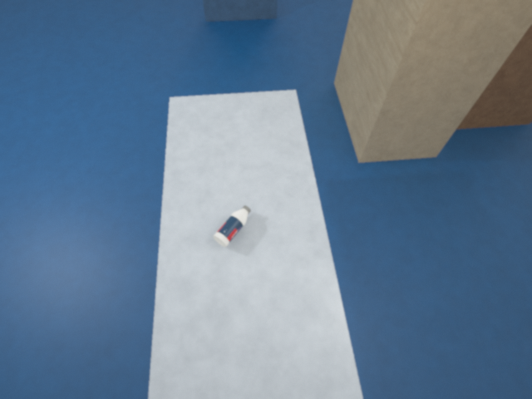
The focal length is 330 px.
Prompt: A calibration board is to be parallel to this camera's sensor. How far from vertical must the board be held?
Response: roughly 59 degrees

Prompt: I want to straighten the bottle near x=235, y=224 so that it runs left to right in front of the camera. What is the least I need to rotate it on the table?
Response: roughly 55 degrees

